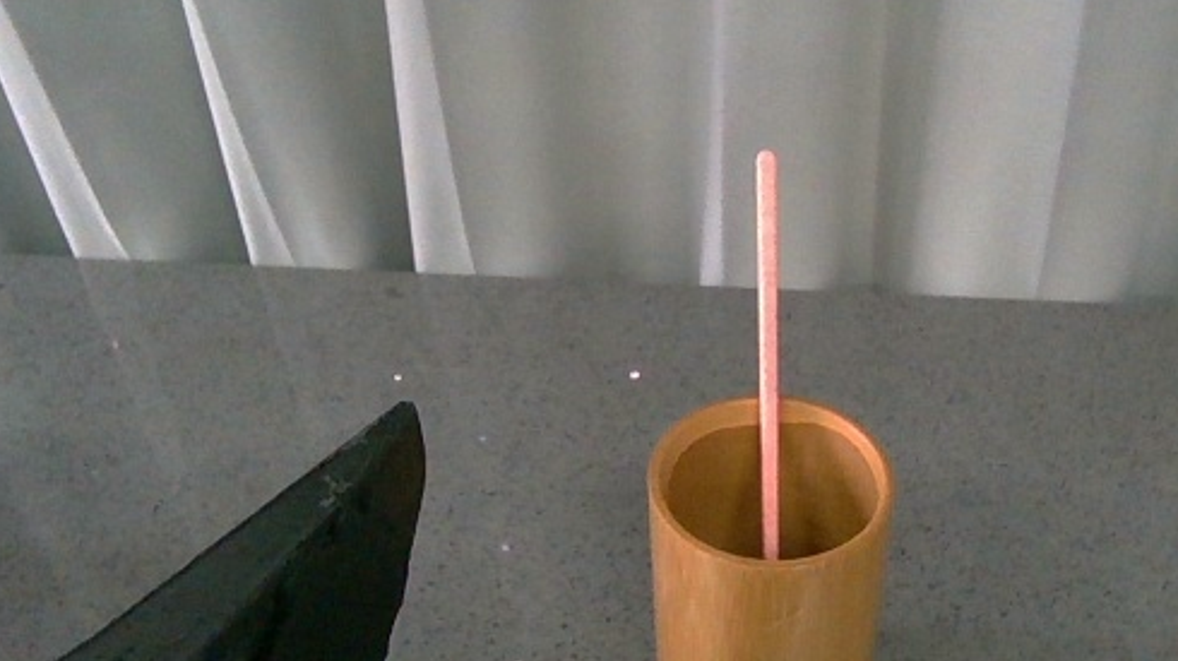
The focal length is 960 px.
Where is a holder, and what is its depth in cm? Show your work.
Pixel: (768, 614)
Endpoints: (655, 588), (881, 588)
Size in the image = 881 - 655 = 226 px
True size: about 7.5 cm
Distance from the camera = focal length * true size / size in the image = 960 * 7.5 / 226 = 31.9 cm
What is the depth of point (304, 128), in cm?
62.0
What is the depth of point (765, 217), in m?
0.34
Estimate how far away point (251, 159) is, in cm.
62.6
